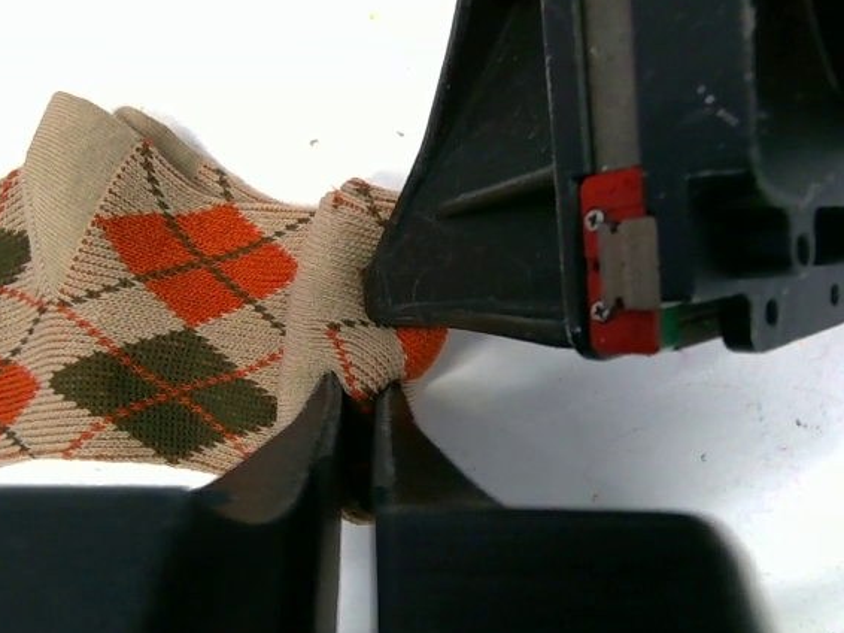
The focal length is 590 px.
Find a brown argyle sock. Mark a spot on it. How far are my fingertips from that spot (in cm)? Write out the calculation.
Where the fingertips would meet: pixel (366, 391), depth ≈ 14.9 cm
Brown argyle sock: pixel (126, 306), depth ≈ 16.8 cm
Ahead = object depth - fingertip depth = 16.8 - 14.9 = 1.9 cm
Right of the fingertips ≈ -7.1 cm
Down from the fingertips ≈ -2.2 cm
Distance = √(ahead² + right² + down²) = √(1.9² + (-7.1)² + (-2.2)²) = 7.7 cm
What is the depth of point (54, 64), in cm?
17.5
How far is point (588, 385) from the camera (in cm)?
16.6
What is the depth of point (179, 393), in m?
0.169
